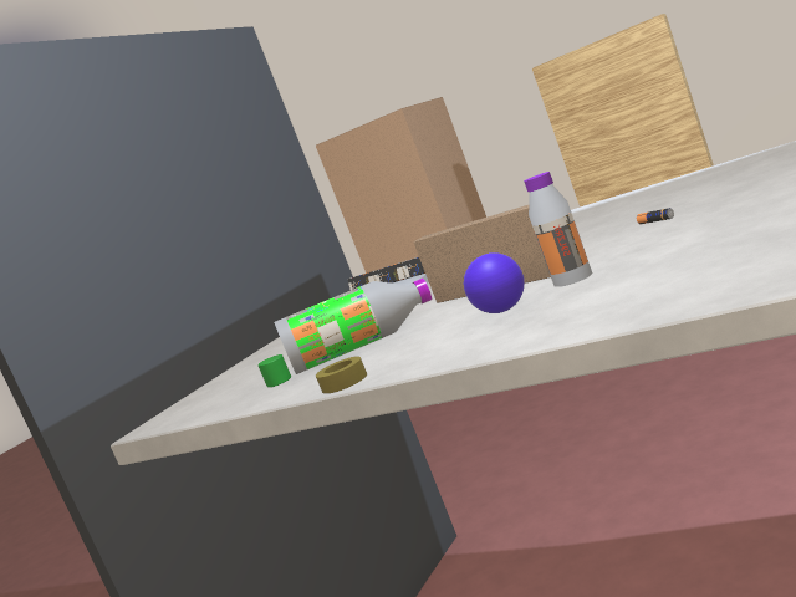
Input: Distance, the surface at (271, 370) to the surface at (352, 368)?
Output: 6.6 in.
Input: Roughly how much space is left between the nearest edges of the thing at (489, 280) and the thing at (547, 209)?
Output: 1.4 in.
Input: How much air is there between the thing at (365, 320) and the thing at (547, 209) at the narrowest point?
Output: 6.0 in.
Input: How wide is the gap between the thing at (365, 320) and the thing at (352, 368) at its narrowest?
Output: 3.3 in.
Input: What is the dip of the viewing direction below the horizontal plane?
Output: 9 deg.
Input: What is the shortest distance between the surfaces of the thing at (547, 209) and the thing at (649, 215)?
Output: 7.0 in.
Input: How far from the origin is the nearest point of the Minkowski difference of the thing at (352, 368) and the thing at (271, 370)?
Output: 4.5 in.
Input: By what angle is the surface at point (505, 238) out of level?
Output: 90 deg.
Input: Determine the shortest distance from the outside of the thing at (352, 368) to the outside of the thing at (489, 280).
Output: 5.3 in.
